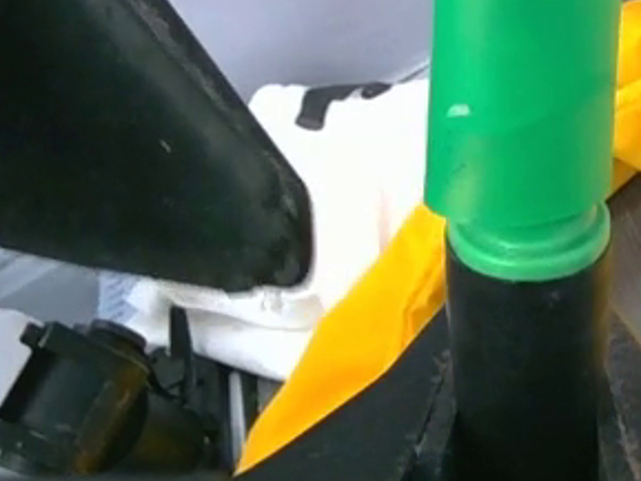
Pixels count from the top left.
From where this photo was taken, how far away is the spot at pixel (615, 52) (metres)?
0.081
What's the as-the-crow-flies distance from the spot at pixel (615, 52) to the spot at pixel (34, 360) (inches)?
19.4
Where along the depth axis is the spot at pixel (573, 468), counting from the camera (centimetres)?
9.9
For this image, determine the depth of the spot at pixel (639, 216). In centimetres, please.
53.2
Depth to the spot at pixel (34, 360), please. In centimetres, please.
53.9
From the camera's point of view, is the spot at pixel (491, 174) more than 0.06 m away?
yes
